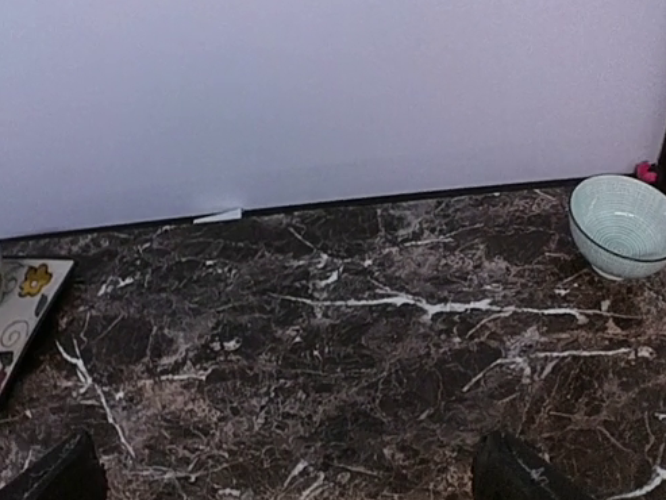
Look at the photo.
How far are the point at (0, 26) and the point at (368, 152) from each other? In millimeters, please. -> 437
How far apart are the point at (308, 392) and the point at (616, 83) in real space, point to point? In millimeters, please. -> 443
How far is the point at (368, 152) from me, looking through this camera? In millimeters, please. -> 489
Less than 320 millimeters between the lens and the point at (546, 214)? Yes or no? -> No
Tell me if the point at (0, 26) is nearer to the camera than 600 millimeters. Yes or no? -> Yes
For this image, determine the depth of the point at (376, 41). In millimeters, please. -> 405
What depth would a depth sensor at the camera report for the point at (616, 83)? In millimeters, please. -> 419
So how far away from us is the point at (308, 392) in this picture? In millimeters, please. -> 343
